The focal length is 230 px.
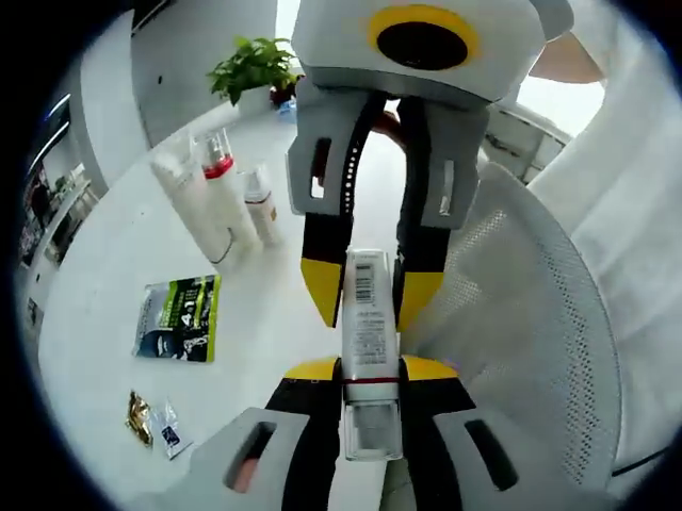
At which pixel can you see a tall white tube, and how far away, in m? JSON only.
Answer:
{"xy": [197, 207], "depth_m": 0.174}

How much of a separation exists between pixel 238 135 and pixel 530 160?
2536mm

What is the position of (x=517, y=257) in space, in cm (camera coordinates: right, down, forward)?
(14.3, -0.5, 17.5)

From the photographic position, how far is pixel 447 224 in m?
0.099

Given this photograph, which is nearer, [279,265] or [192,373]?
[192,373]

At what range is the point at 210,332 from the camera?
209 millimetres

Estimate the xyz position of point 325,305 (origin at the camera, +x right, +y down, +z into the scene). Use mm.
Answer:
(-21, 23, 120)

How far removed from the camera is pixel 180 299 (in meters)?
0.226

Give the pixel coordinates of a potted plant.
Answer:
(257, 69)

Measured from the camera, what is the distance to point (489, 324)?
0.637ft

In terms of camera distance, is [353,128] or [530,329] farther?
[530,329]

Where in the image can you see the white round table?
(96, 266)

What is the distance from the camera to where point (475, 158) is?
85 mm

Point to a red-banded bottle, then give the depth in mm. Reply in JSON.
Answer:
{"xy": [220, 162], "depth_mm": 192}

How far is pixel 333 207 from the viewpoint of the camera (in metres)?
0.095

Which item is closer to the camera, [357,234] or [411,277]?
[411,277]

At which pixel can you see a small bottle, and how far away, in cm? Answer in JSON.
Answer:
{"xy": [260, 204], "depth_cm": 22.7}

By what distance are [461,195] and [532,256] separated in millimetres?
127

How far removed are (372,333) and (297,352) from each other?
0.136m

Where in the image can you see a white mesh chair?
[533, 319]

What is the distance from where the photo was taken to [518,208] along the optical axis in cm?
17.1

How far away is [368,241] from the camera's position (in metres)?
0.308

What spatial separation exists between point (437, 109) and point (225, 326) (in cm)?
27.6
